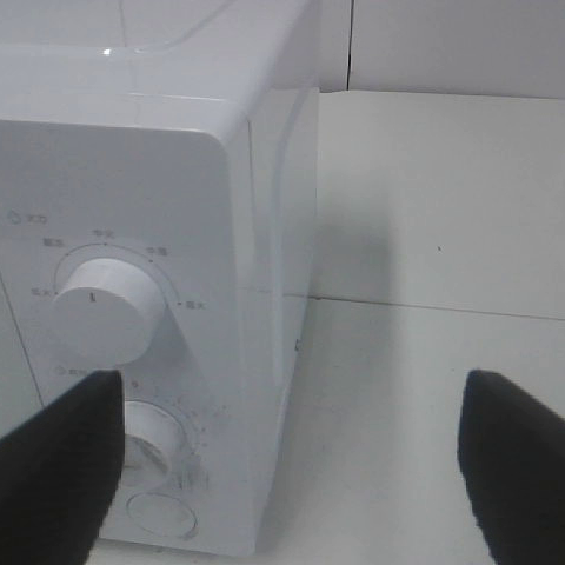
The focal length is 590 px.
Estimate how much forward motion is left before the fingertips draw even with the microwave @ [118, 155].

0.093 metres.

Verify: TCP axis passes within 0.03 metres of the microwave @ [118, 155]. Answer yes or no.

No.

